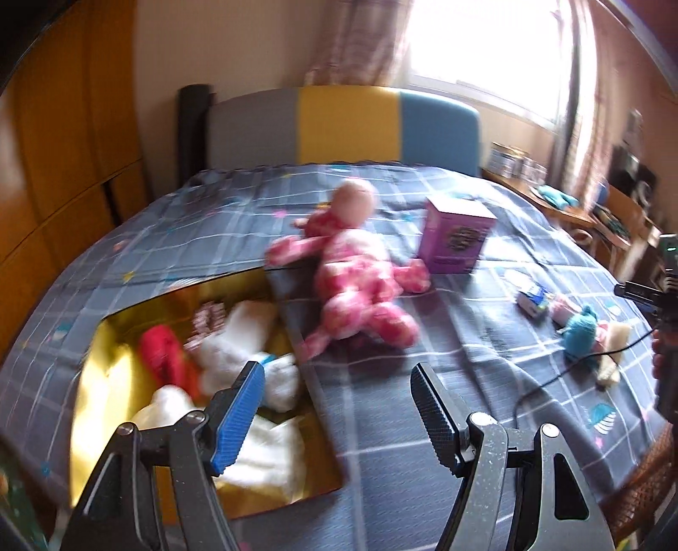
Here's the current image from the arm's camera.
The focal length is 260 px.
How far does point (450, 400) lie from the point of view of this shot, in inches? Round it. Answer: around 3in
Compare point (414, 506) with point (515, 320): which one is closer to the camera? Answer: point (414, 506)
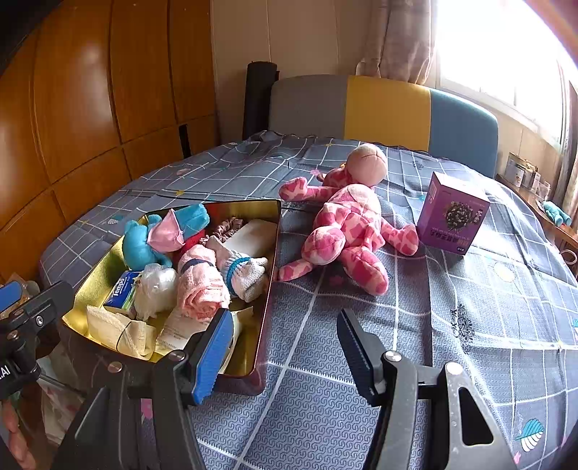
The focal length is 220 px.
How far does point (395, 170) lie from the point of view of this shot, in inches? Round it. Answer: around 23in
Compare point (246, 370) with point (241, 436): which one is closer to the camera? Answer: point (241, 436)
